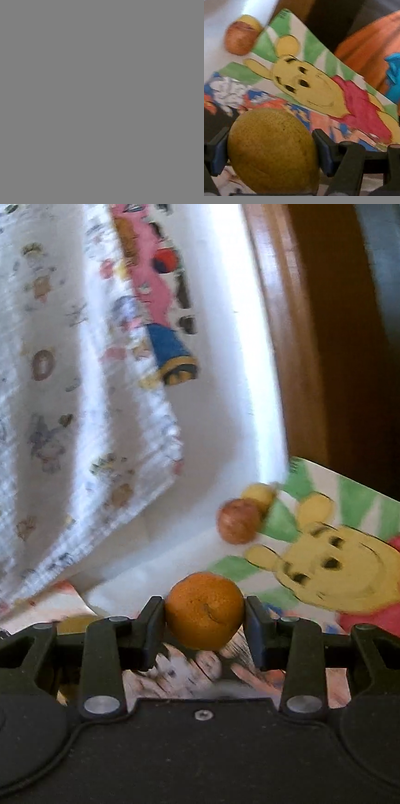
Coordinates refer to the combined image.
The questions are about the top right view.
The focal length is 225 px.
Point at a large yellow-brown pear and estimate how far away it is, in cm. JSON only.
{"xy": [272, 148], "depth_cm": 11.4}
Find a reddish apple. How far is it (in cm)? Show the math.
Pixel: (238, 39)
Edge pixels: (226, 31), (253, 45)
Apparent size = √((253 − 226)² + (45 − 31)²) = 30 px
True size ≈ 5.8 cm
Distance from the camera = focal length × true size ÷ apparent size = 225 × 5.8 ÷ 30 = 43.5 cm
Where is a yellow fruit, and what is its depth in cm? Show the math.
Pixel: (249, 19)
Edge pixels: (240, 16), (262, 28)
Apparent size = √((262 − 240)² + (28 − 16)²) = 25 px
True size ≈ 5.3 cm
Distance from the camera = focal length × true size ÷ apparent size = 225 × 5.3 ÷ 25 = 47.7 cm
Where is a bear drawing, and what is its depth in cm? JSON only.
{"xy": [318, 80], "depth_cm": 47.0}
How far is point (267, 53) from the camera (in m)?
0.466
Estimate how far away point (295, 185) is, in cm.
11.0
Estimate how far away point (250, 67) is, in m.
0.414
